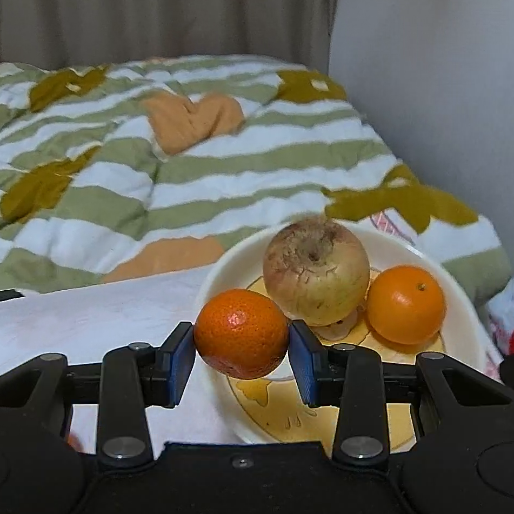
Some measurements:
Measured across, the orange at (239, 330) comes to 1.3 inches.
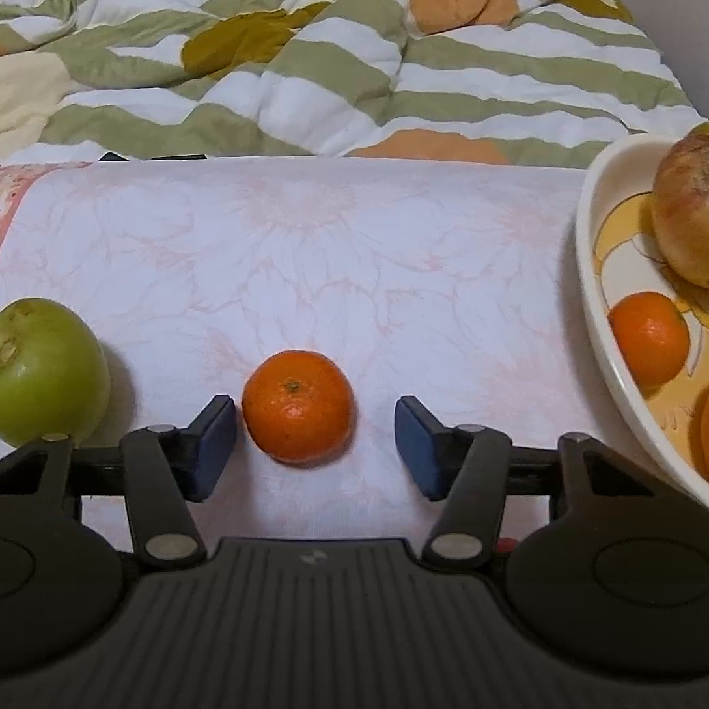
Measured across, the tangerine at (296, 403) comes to 1.3 inches.
